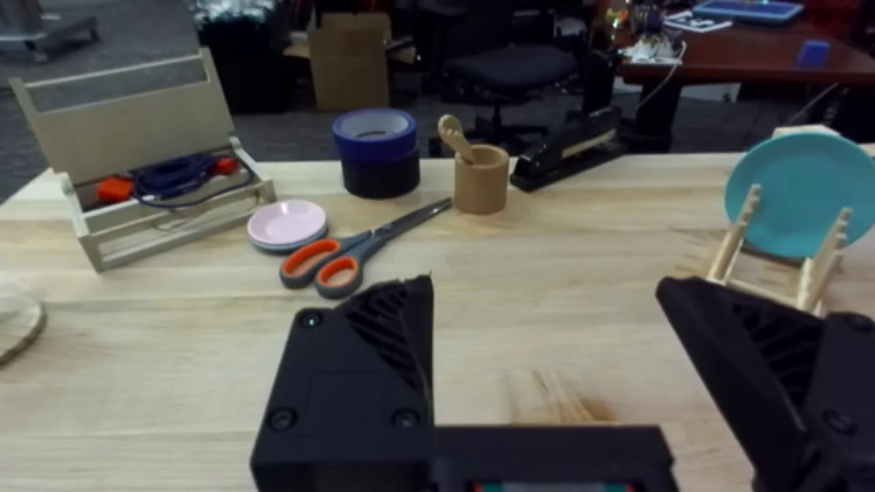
Kindly provide the distance between the pink dish located at [287, 220] and the light blue plate located at [812, 168]. (Unit: m) Leave out the unit.
=> 0.495
Would the wooden cup located at [481, 176] go between two walls 0.1 metres apart?
=> Yes.
